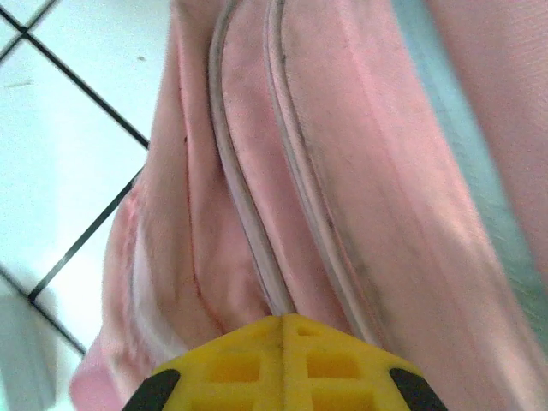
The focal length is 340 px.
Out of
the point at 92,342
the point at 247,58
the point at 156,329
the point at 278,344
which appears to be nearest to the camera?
the point at 278,344

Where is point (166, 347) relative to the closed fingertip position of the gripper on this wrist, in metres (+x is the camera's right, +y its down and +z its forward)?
(-0.036, 0.009, 0.012)

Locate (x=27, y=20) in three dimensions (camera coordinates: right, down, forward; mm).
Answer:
(-131, -101, 179)

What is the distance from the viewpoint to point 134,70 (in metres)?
0.17

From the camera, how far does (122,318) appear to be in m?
0.11

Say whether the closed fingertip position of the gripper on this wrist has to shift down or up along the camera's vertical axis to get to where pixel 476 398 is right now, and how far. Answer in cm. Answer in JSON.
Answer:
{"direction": "down", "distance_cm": 2.7}

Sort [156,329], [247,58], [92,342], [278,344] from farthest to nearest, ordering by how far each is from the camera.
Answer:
[92,342] > [247,58] > [156,329] > [278,344]

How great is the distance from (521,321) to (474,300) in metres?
0.01

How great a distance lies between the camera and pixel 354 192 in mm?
111

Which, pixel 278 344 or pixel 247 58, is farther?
pixel 247 58

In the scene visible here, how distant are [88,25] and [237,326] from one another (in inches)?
6.81

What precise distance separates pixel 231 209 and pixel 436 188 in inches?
2.82

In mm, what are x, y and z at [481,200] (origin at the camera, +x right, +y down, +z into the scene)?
(66, -3, 107)

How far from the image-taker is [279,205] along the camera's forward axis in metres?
0.12

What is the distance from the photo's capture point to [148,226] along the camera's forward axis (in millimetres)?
110

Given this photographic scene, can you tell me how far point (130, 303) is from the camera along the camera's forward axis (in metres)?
0.11

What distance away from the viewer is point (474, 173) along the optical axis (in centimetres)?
10.4

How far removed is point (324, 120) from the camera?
0.370 feet

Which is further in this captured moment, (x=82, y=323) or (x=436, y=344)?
(x=82, y=323)

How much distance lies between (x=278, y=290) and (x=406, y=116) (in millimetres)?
73

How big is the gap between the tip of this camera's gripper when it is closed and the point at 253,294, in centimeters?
3.4

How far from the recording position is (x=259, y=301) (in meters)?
0.12

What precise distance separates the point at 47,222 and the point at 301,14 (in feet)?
0.52

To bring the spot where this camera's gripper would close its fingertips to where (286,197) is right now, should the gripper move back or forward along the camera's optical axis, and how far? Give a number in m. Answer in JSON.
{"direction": "forward", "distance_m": 0.028}

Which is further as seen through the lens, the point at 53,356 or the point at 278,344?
the point at 53,356

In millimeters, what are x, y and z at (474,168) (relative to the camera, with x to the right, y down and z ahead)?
(62, -13, 104)

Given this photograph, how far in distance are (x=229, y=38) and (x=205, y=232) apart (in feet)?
0.24
